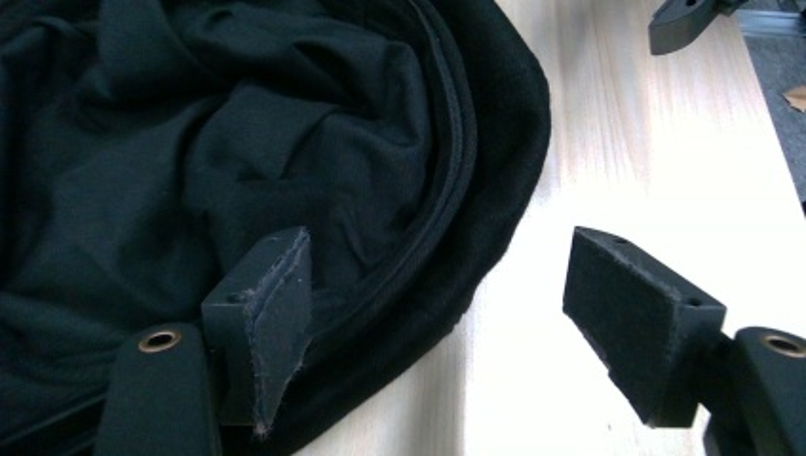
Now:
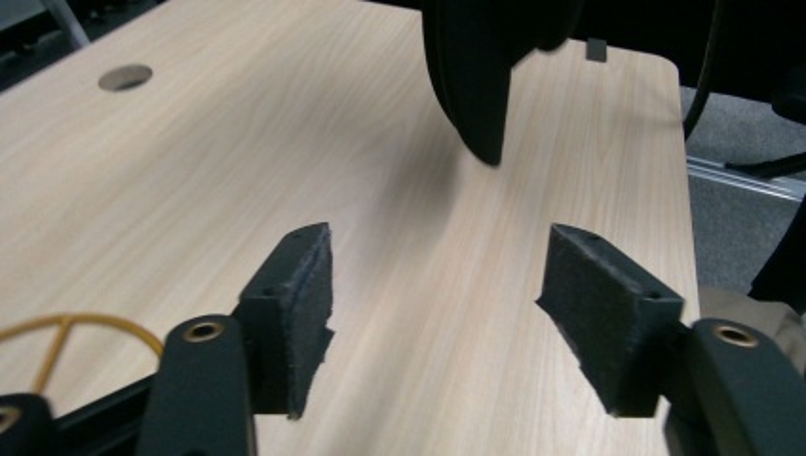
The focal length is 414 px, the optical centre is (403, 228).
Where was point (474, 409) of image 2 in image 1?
out of view
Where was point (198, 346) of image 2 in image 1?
on the gripper
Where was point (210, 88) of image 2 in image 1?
out of view
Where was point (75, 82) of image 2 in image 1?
out of view
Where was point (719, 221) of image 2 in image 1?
hidden
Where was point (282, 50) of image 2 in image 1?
out of view
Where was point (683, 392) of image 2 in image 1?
on the gripper
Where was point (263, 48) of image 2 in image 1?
out of view
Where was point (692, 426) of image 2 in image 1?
on the gripper
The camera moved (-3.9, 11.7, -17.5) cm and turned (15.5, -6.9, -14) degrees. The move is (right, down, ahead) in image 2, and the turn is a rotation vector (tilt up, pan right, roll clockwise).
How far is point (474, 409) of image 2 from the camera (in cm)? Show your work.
Same point in image 1: out of view, so can't triangulate
Depth ≈ 21.6 cm
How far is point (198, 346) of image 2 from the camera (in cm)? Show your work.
Same point in image 1: it moves with the camera, so can't triangulate
Depth ≈ 6.2 cm
